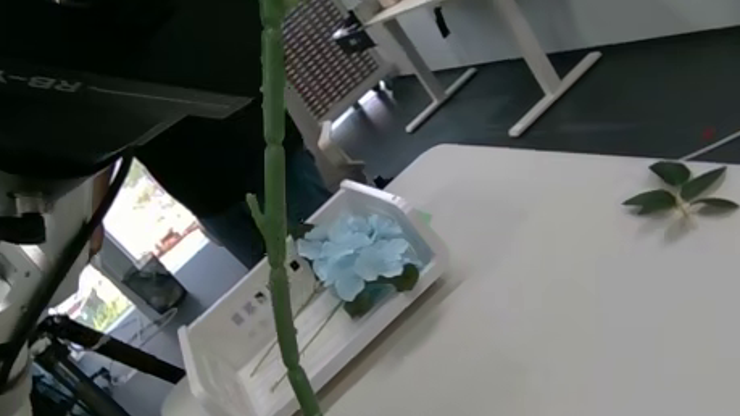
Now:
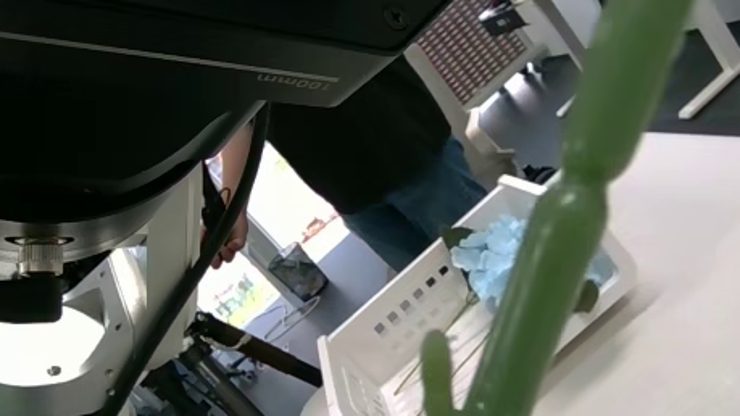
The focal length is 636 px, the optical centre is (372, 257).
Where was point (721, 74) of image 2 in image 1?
[543, 98]
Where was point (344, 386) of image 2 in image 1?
[204, 368]
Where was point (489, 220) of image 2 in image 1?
[331, 217]
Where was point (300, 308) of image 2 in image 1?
[157, 321]
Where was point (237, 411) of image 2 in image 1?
[98, 409]
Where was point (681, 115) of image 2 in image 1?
[510, 133]
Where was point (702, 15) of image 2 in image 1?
[526, 45]
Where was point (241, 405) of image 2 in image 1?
[101, 403]
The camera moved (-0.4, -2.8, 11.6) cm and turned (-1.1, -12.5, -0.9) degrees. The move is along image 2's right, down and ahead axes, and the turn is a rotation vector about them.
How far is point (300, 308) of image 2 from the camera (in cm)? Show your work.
In image 1: (157, 321)
Lens distortion: small
With the camera's turn undone = (157, 321) rotated by (1.1, 12.5, 0.9) degrees = (303, 304)
Disparity in y = 304 - 308 = -4 px, too small to triangulate
Depth: about 439.5 cm
